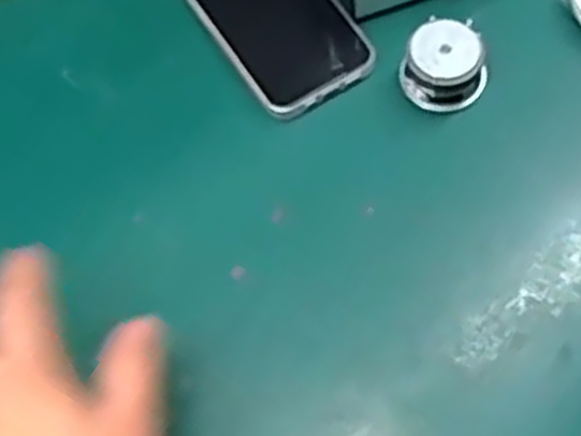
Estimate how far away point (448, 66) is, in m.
0.467
